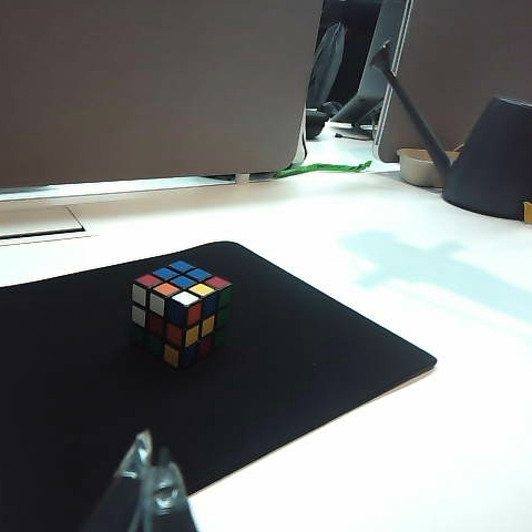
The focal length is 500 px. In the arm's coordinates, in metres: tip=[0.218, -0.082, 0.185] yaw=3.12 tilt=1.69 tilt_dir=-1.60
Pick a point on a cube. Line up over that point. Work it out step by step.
Cube: at (180, 299)
Going straight down, the gripper lands: below the image
Error right in the image ≈ -0.004 m
Error up in the image ≈ 0.259 m
Image right, in the arm's axes = (cos(yaw), sin(yaw)) = (cos(3.12), sin(3.12)) = (-1.000, 0.022)
Image up, in the arm's axes = (-sin(yaw), cos(yaw)) = (-0.022, -1.000)
Move = error right × image right + error up × image up = -0.004 × (-1.000, 0.022) + 0.259 × (-0.022, -1.000) = (-0.002, -0.259) m
New position = tip + move = (0.218, -0.082) + (-0.002, -0.259) = (0.216, -0.341) m
Length of the move = √((-0.002)² + (-0.259)²) = 0.259 m
Already lined up (within 0.02 m)? 0.259 ≥ 0.02, so no
